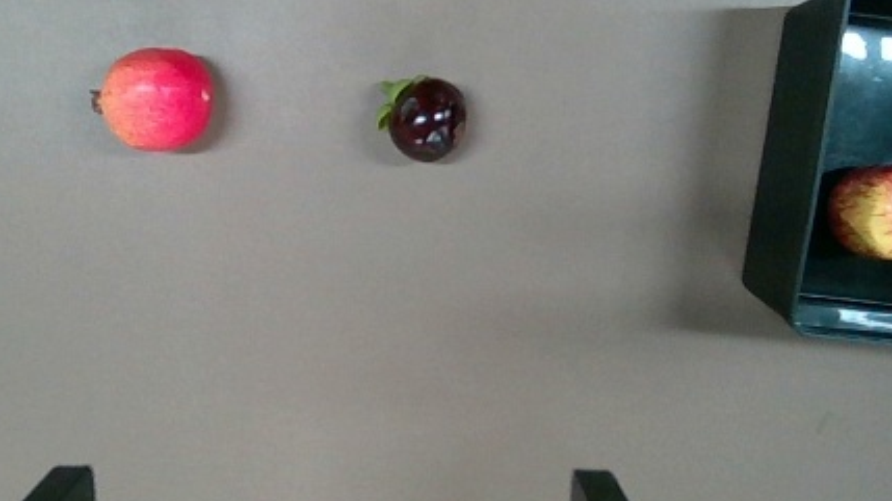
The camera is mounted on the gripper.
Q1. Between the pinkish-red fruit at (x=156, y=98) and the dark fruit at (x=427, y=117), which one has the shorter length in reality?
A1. dark fruit

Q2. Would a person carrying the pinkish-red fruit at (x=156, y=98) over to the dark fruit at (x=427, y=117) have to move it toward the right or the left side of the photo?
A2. right

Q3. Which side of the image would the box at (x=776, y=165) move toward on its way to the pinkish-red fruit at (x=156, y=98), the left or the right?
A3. left

